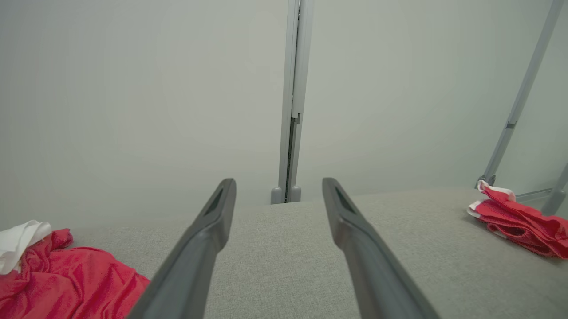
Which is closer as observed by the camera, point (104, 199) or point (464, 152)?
point (104, 199)

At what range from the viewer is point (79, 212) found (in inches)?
24.33

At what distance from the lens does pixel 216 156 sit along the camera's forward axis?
0.668 metres

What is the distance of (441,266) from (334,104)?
21.25 inches

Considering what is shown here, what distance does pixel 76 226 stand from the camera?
2.070 feet

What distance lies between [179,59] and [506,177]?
5.019 ft

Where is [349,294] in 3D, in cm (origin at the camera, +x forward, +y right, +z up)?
(25.2, 7.8, -14.8)

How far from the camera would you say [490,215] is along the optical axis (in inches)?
14.94

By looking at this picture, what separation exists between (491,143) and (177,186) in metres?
1.349

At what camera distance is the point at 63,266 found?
0.816 feet

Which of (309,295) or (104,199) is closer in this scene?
(309,295)

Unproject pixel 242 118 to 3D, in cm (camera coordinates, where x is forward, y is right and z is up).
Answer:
(64.5, -12.2, 15.3)

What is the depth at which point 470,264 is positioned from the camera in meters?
0.305

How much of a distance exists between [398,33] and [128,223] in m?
0.873

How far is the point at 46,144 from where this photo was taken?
52.9 centimetres

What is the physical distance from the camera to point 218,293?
25.0cm

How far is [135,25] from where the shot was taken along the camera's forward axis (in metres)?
0.490

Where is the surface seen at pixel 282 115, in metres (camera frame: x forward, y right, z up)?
(0.678, -0.002, 0.170)

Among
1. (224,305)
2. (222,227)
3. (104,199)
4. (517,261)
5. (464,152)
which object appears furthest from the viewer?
(464,152)

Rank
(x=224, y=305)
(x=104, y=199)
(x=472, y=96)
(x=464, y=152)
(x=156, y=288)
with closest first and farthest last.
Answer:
(x=156, y=288) → (x=224, y=305) → (x=104, y=199) → (x=472, y=96) → (x=464, y=152)

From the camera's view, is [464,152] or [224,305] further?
[464,152]

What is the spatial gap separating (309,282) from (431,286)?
15.6 centimetres

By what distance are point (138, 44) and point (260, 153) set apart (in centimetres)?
42.0
